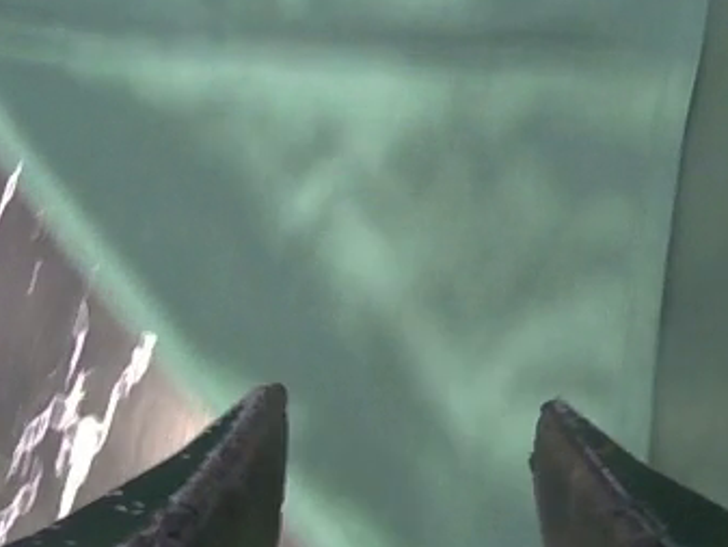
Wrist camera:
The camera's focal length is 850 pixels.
Q1. What's the z-distance of the point at column 653, row 104 from the camera?
A: 402 millimetres
B: 196 millimetres
A1. B

Q2. What's the z-distance of the point at column 191, row 100 from the camera?
A: 130 millimetres
B: 233 millimetres
A2. B

Q3. What's the z-distance of the point at column 204, row 199 from the camera?
A: 492 millimetres
B: 235 millimetres
C: 1029 millimetres
A3. B

Q4. What's the z-distance of the point at column 93, row 541 from the camera?
A: 85 millimetres
B: 146 millimetres
A4. A

